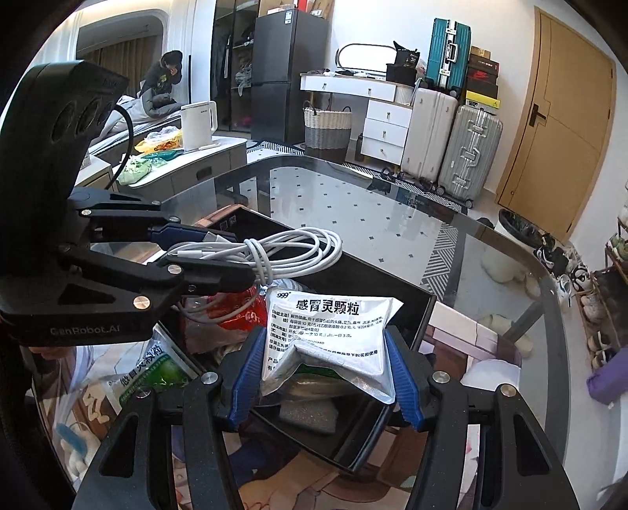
Let me check the distance from the spot at <241, 310> to the spot at <374, 222>. Report lengths in metres. A rough figure will do. Answer: Straight-line distance, the spot at <241, 310> to the spot at <374, 222>: 0.27 m.
What's the distance to the spot at <374, 222> from the camera position? Report lengths in metres. A rough figure will do. Answer: Seen from the camera, the spot at <374, 222> lies at a depth of 0.36 m.
Please tell me the depth of the spot at <436, 188> as seen from the camera. Report lengths in metres. A rough figure will do. Answer: The depth at the spot at <436, 188> is 1.60 m.
How far is the spot at <367, 197> from where the picture was taken? Report lengths in metres. A rough figure will do. Answer: Measured from the camera, the spot at <367, 197> is 0.43 m away.
Report the depth difference of the spot at <441, 326> with respect to the spot at <306, 404>. Report lengths in metres. A rough figure will do. Answer: The depth gap between the spot at <306, 404> and the farther spot at <441, 326> is 0.09 m.
How much distance separates the camera from the spot at <241, 310>? Report lengths in metres. A rough figure will do. Answer: In this image, the depth of the spot at <241, 310> is roughly 0.14 m.
The spot at <386, 345> from the spot at <441, 326>, distance? Report lengths in metres. A rough figure will do. Answer: The 3D distance between the spot at <386, 345> and the spot at <441, 326> comes to 0.14 m.
